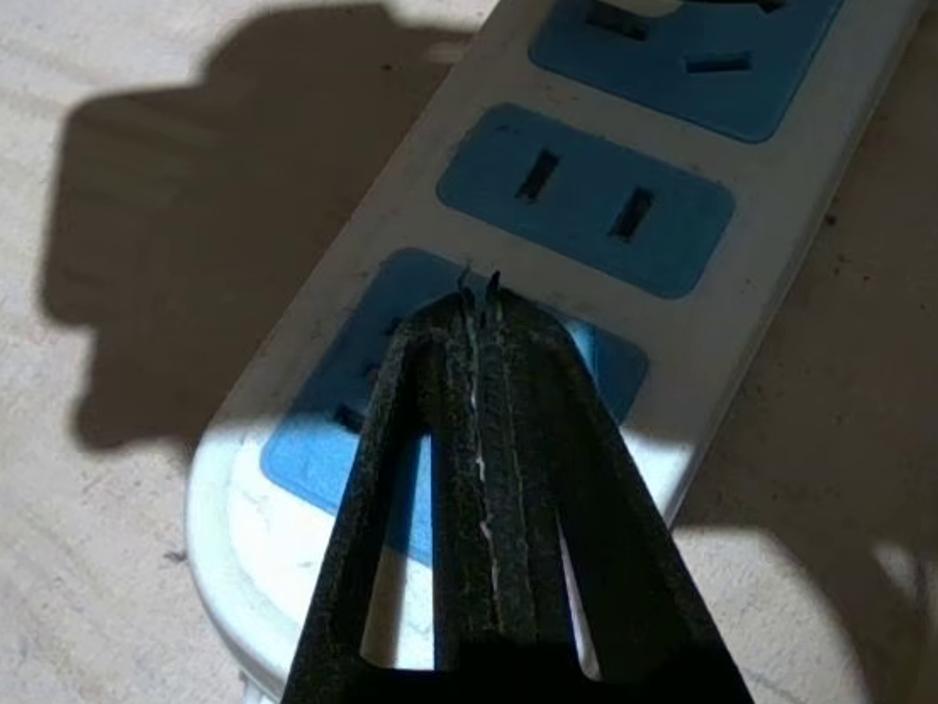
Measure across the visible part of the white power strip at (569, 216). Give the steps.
True span ≈ 5.4 cm
Edges: (422, 116), (757, 345)
Span in pixels = √((757 - 422)² + (345 - 116)²) = 406 px
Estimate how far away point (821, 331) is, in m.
0.17
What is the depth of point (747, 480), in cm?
15.7
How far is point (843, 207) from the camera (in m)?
0.18
